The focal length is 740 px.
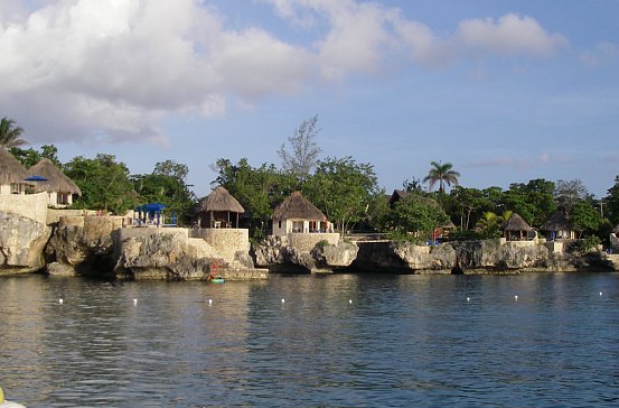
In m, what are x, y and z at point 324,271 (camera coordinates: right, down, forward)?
(1.35, 6.29, 68.73)

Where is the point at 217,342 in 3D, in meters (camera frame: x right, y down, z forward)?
(-3.11, 4.69, 25.14)

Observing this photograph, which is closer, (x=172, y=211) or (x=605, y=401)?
(x=605, y=401)

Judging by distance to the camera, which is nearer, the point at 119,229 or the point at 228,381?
the point at 228,381

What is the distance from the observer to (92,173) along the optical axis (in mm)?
70061

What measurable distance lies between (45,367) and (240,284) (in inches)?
1210

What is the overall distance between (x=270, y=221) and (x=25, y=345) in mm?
48609

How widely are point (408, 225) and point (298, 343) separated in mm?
45611

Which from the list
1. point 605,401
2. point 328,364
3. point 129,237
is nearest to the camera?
point 605,401

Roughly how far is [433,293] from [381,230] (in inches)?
1205

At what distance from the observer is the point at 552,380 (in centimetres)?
1941

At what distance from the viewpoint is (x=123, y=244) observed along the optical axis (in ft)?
170

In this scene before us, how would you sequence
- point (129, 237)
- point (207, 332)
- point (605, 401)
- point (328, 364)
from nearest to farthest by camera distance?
point (605, 401)
point (328, 364)
point (207, 332)
point (129, 237)

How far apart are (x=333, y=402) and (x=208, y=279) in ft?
121

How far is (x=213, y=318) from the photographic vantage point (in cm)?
3116

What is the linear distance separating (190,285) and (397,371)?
30.3m

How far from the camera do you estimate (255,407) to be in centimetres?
1627

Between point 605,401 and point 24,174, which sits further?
point 24,174

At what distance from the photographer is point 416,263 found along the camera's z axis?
68.4 metres

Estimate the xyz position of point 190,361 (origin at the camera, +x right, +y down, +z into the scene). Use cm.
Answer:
(-345, 457, 2153)

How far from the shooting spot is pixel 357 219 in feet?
246

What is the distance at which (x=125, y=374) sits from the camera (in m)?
19.4

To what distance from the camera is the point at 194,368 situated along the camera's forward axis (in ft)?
67.3
